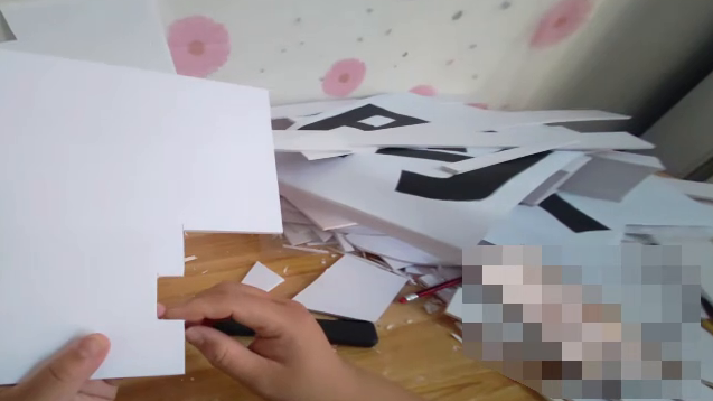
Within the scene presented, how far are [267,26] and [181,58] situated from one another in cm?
13.0

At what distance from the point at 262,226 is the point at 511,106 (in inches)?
31.31

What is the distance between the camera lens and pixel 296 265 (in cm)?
40.6

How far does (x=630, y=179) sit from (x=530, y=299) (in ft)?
0.92

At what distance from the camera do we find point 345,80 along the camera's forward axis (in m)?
0.63

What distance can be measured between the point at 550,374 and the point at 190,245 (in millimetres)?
391

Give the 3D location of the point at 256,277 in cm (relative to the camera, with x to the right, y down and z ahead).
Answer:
(-10.3, 11.3, 37.0)

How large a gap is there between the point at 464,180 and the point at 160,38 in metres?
0.41

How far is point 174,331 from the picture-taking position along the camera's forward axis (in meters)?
0.17

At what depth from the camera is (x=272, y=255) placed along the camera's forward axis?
1.350 feet

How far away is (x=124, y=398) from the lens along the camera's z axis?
22.4cm

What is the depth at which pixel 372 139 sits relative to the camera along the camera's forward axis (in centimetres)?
47.9

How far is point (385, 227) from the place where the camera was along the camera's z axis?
0.38 metres

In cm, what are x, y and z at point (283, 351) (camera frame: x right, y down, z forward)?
(-3.6, 10.7, 17.9)

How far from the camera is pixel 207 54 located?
0.47 metres

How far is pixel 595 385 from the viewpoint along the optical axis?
1.320 ft

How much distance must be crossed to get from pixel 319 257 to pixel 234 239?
0.352ft

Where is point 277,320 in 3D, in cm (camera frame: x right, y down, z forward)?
(-3.9, 8.5, 18.1)
